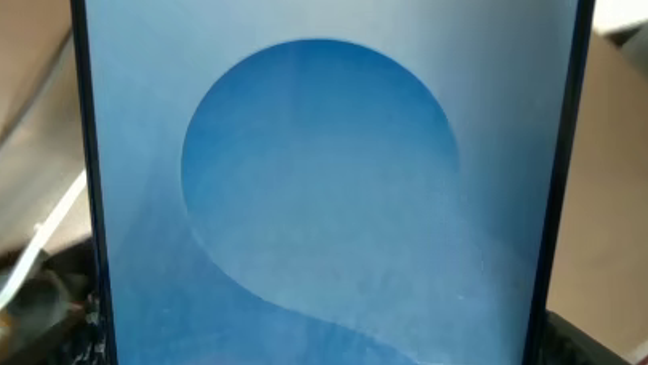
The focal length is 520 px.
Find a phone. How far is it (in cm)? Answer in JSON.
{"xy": [335, 12], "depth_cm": 7.4}
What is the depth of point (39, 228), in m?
0.60
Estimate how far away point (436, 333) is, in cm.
8.8
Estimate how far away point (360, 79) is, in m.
0.08
